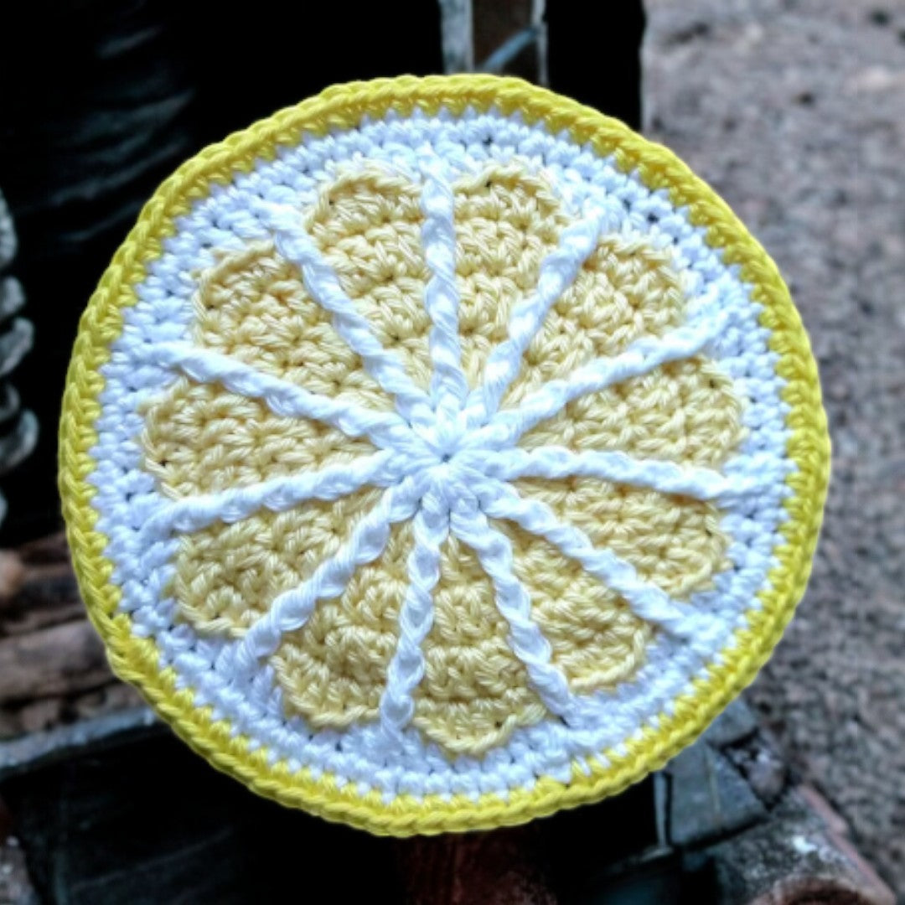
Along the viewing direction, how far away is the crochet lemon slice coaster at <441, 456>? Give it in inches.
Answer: 10.3 in
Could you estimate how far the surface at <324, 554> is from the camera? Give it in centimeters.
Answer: 26.2 cm
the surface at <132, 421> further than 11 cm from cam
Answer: yep
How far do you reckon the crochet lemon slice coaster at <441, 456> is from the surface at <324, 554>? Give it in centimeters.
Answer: 2.3 cm
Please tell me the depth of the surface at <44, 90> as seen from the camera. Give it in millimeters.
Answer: 338 mm
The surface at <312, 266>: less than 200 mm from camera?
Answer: nope
